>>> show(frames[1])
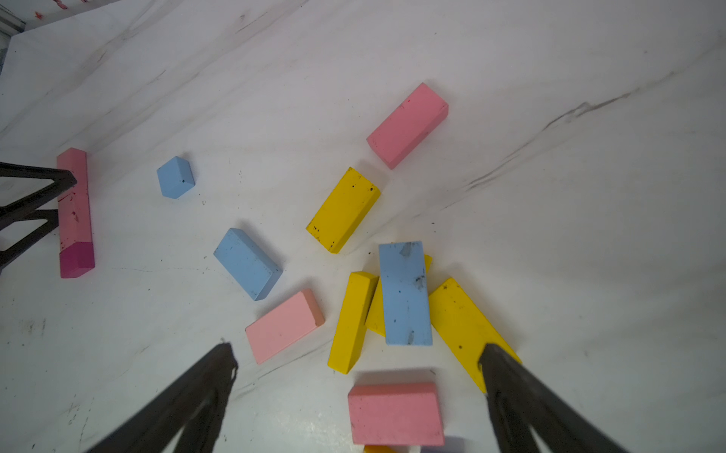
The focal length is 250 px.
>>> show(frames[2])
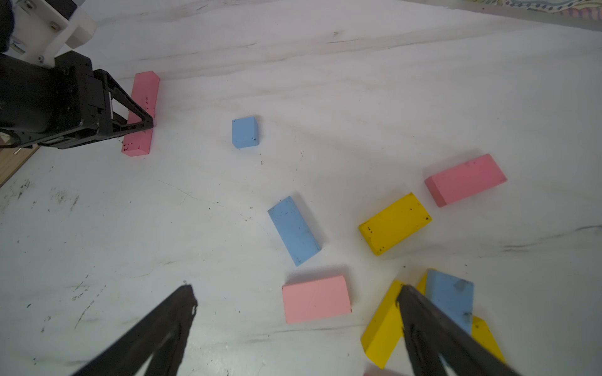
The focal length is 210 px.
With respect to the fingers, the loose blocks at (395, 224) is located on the right.
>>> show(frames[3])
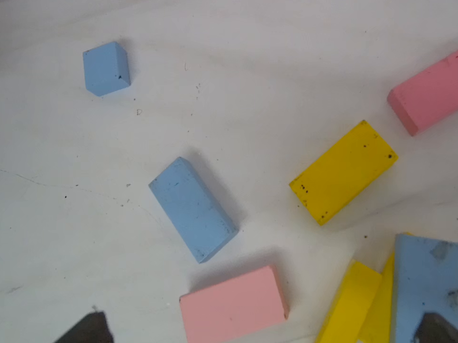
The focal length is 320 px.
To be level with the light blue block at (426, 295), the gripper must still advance 4.9 centimetres.
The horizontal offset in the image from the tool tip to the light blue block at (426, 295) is 8.1 centimetres to the right.
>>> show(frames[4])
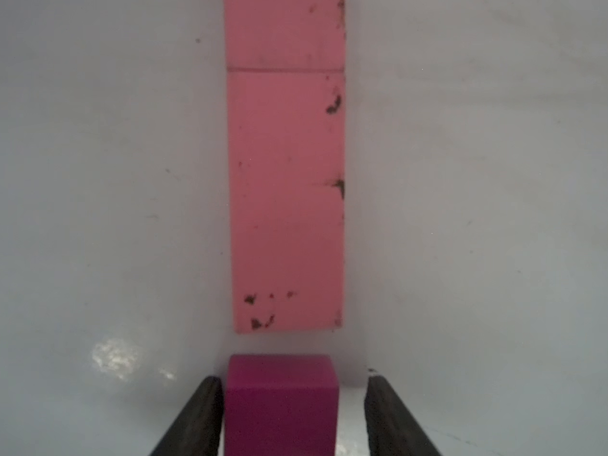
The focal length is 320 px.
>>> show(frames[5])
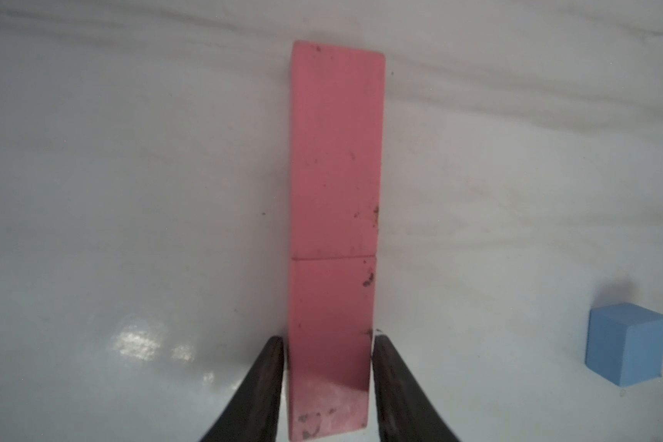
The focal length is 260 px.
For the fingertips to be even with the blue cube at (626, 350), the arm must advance 1.7 centimetres.
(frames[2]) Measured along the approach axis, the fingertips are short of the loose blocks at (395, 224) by 10.0 centimetres.
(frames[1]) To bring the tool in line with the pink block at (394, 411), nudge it right.
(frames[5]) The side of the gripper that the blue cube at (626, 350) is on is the right.
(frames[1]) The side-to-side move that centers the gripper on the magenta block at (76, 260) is 30.7 centimetres to the left.
